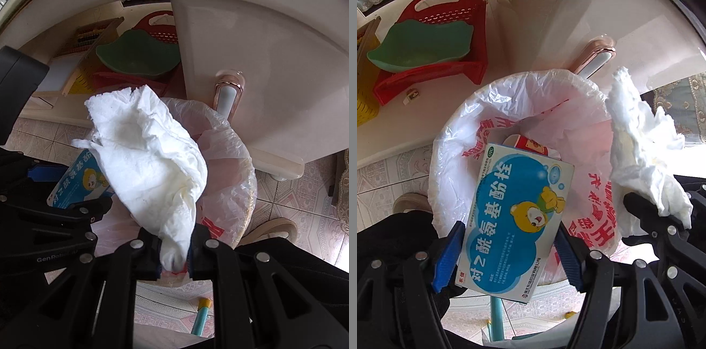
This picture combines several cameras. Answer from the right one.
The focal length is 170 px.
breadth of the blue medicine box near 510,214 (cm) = 5.8
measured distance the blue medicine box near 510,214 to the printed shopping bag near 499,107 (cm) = 11.9
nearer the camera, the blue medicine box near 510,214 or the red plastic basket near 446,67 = blue medicine box
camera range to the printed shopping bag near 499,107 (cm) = 16.5
